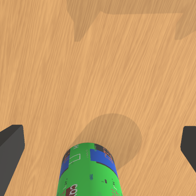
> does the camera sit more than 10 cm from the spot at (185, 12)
yep
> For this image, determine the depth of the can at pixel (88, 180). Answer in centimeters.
19.2 cm
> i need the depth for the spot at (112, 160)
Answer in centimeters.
25.1 cm
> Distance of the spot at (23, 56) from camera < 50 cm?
yep
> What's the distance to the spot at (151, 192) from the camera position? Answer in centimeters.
29.8 cm
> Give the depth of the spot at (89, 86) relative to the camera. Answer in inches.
9.5 in
